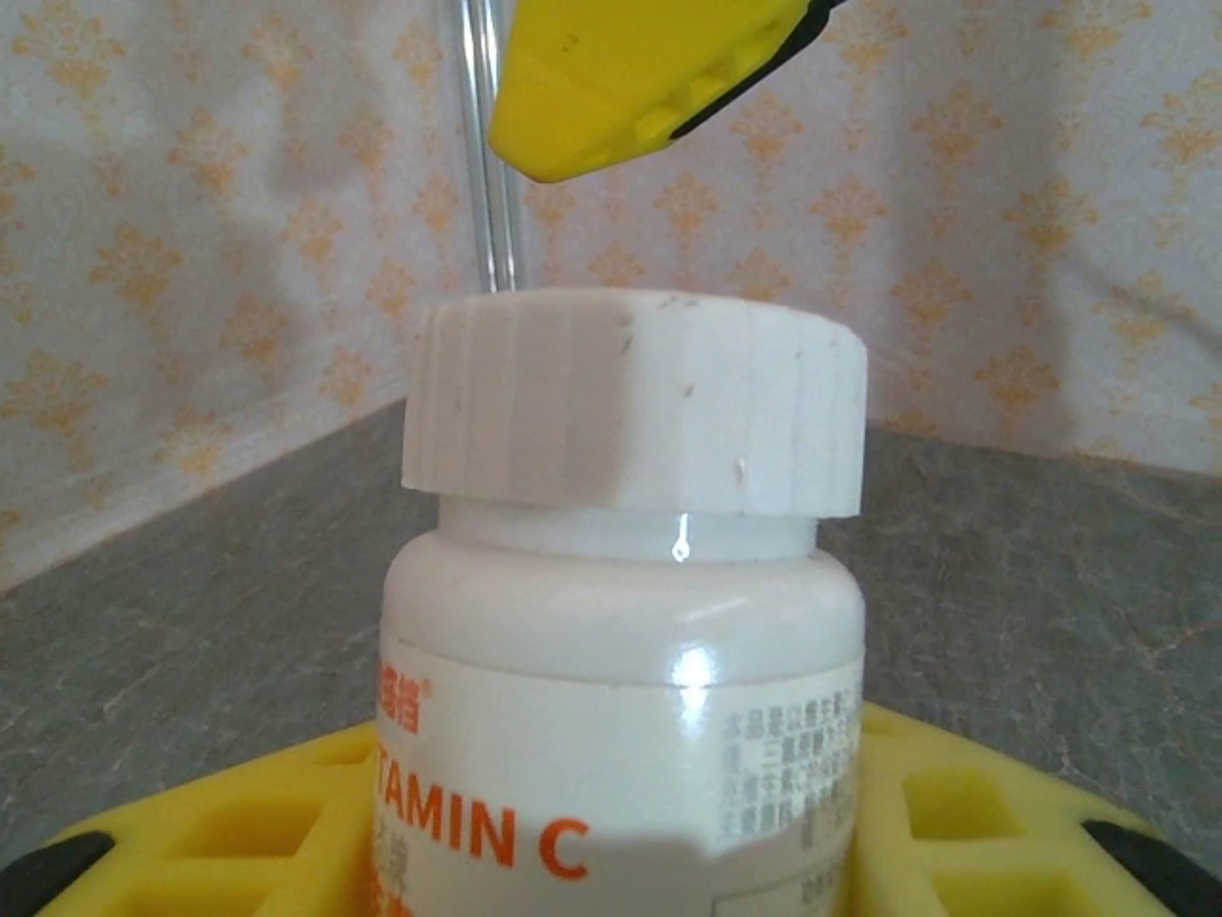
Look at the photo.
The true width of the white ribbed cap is 15 millimeters.
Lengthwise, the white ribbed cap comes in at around 38 millimeters.
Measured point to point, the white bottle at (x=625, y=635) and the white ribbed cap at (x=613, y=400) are 16 millimeters apart.
